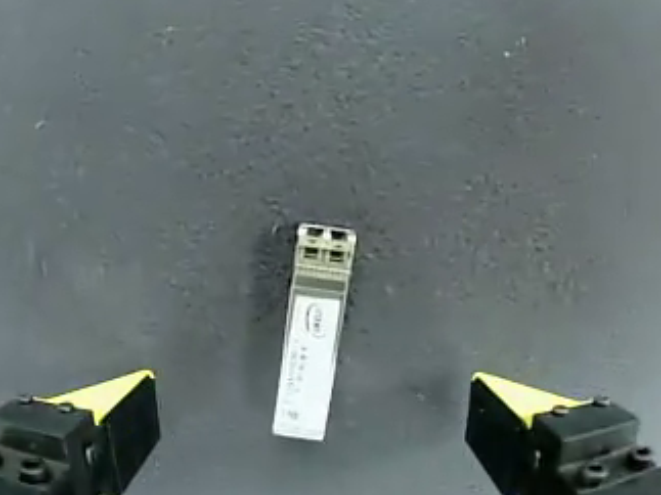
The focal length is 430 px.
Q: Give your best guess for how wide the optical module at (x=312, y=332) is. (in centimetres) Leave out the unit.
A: 1.4
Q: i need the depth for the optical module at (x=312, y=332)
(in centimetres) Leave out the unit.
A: 10.3
